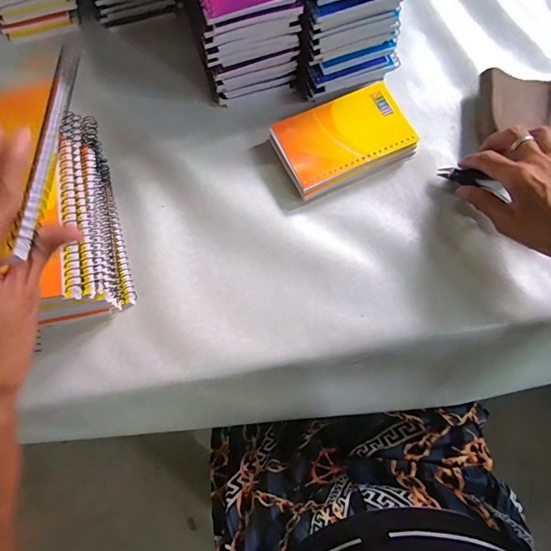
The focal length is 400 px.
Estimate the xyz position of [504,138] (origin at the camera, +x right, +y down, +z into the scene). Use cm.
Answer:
(20.7, -12.4, 38.7)

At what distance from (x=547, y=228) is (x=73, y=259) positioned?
37.5 centimetres

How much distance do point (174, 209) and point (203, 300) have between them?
10.4 cm

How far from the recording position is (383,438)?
0.493m

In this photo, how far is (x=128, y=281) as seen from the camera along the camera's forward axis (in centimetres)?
38.3

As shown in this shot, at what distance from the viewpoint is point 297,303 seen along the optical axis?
0.391 m

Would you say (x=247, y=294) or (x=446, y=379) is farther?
(x=446, y=379)

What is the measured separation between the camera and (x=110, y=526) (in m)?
1.108

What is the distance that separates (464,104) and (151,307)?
398 mm

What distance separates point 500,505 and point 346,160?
0.399 meters

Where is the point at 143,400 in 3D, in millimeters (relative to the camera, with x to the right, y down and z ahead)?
(-129, 122, 372)

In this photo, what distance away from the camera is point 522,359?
43.5cm

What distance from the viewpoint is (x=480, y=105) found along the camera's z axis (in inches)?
17.61

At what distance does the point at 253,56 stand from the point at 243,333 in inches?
10.77

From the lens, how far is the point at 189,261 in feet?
1.303

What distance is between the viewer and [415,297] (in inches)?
15.61

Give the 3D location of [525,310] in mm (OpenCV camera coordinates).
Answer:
(237, 35, 401)

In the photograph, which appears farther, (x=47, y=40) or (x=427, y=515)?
(x=47, y=40)

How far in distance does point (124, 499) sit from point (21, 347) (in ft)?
3.911

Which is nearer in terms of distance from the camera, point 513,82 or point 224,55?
point 224,55

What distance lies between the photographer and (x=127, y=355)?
14.43 inches
